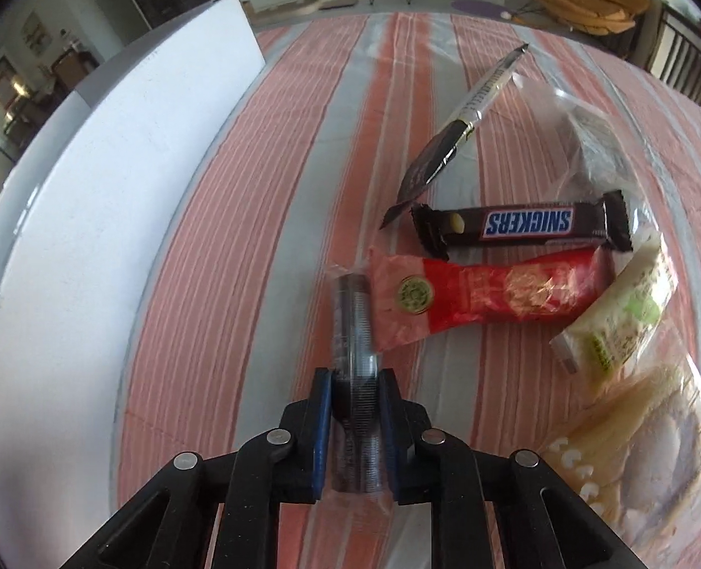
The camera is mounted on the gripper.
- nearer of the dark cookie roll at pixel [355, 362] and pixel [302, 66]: The dark cookie roll at pixel [355, 362]
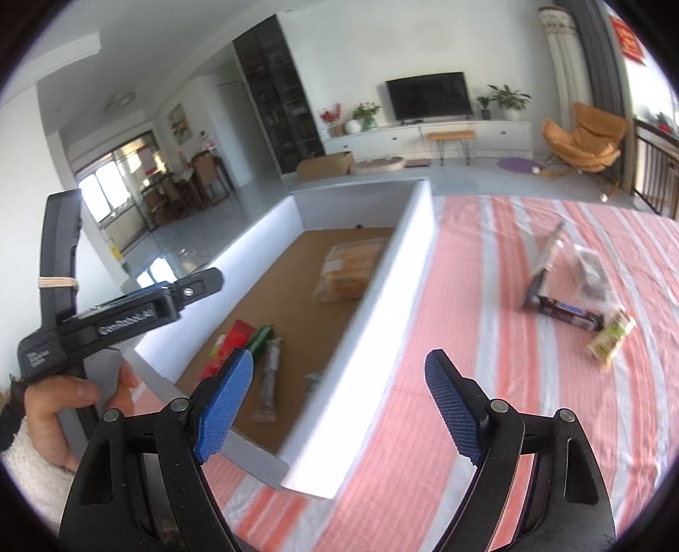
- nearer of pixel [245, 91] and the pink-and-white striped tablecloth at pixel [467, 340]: The pink-and-white striped tablecloth at pixel [467, 340]
